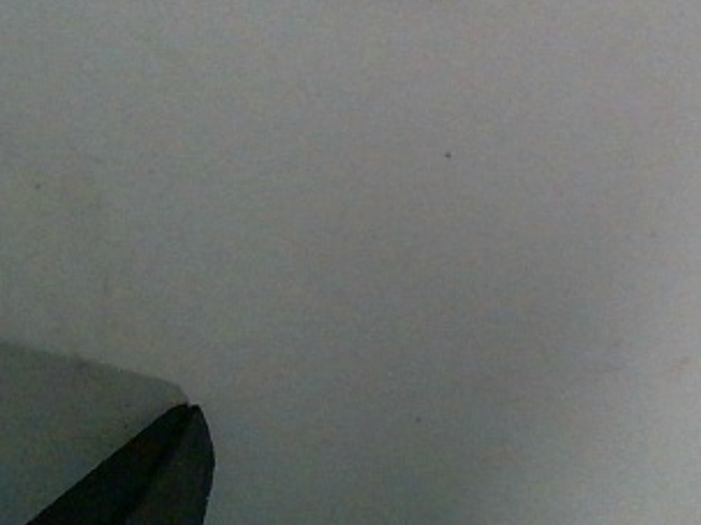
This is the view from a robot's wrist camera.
(1) Does the spot at pixel (70, 324) sit beyond the 18 cm mark from the camera?
Solution: No.
(2) Does the spot at pixel (438, 112) sit beyond the 6 cm mark from the camera?
Solution: Yes.
(3) Does the spot at pixel (378, 394) sit beyond the 20 cm mark from the camera?
Solution: No.
(4) Does the spot at pixel (10, 294) sit beyond the 20 cm mark from the camera?
Solution: No.
(5) Does the spot at pixel (308, 366) sit beyond the 6 cm mark from the camera?
Solution: Yes.
(6) Does the spot at pixel (123, 514) sit beyond the 18 cm mark from the camera?
Solution: No.
(7) How far would I have to move to get from the spot at pixel (70, 324) to the spot at pixel (123, 514) in a straight line? Use centimetres. Just the number.
Solution: 1.9
